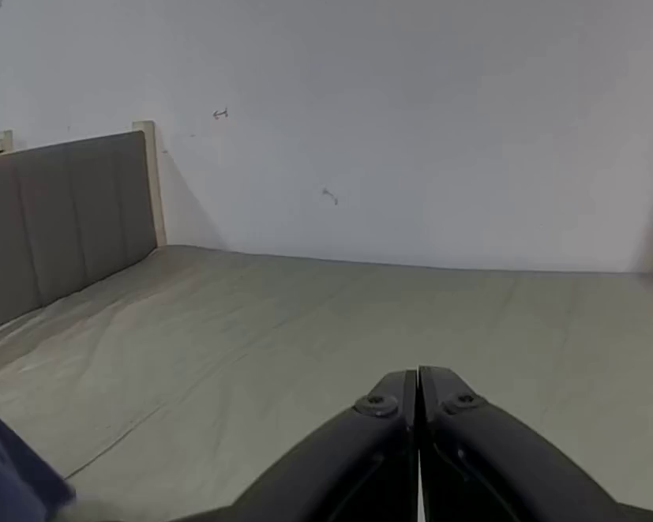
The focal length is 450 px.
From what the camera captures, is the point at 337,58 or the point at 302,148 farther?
the point at 302,148

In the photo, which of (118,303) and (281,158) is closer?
(118,303)

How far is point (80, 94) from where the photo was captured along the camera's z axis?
140.6 cm

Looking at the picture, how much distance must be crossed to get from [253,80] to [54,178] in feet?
1.912

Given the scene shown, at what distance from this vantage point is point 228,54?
3.778 feet

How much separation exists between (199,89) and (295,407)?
960 millimetres

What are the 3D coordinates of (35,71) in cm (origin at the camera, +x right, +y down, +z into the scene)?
(-119.9, -66.4, 147.0)

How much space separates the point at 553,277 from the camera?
37.87 inches

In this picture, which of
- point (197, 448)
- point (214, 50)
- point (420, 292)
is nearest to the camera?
point (197, 448)

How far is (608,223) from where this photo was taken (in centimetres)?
94.0

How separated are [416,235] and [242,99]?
0.604 m

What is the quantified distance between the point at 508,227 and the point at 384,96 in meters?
0.446

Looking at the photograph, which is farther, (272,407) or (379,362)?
(379,362)

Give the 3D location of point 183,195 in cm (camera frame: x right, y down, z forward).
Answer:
(-44.9, -18.8, 136.2)

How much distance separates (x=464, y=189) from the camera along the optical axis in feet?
3.425

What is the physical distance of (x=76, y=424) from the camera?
23.54 inches

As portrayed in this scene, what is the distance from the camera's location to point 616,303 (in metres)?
0.804

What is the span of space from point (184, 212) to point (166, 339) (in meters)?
0.636

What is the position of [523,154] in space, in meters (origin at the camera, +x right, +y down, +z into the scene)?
(0.462, -0.245, 0.962)

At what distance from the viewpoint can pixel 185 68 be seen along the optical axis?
1.215 meters

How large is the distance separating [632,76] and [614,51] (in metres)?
0.073

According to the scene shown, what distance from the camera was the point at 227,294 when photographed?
3.366 ft

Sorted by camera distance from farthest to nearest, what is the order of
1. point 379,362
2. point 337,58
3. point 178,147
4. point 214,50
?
point 178,147
point 214,50
point 337,58
point 379,362
